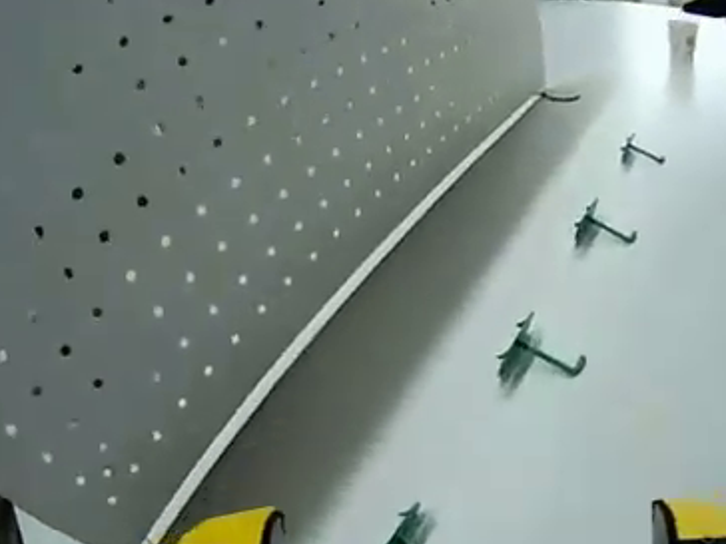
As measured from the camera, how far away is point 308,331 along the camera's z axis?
30.1 centimetres

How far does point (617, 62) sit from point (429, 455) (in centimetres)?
77.1

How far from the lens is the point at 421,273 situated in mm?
317

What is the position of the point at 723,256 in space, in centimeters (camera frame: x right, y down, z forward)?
(26.3, -2.0, 23.0)

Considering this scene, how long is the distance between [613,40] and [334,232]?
90.2cm

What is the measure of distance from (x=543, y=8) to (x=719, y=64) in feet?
3.137

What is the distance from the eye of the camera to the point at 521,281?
0.278 m

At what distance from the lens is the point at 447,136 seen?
1.264 ft

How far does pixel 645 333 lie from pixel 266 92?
0.269 meters

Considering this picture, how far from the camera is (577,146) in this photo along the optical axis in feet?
1.312

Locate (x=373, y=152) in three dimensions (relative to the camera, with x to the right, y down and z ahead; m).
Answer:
(0.006, -0.091, 0.314)

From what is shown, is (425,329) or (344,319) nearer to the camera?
(425,329)

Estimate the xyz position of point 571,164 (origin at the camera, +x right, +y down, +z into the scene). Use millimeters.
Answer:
(202, -113, 376)

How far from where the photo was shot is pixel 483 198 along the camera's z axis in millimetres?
370

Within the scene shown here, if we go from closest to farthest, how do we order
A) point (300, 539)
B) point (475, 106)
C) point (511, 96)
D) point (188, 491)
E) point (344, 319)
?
point (300, 539) → point (188, 491) → point (344, 319) → point (475, 106) → point (511, 96)

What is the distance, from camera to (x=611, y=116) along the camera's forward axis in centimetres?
44.1

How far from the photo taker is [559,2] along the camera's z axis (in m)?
1.412

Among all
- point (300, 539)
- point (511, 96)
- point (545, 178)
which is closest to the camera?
point (300, 539)

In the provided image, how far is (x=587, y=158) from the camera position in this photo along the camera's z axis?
1.238ft

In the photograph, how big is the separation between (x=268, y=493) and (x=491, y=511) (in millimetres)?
130

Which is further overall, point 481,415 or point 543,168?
point 543,168

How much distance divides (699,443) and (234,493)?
0.883ft

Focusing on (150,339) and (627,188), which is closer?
(150,339)
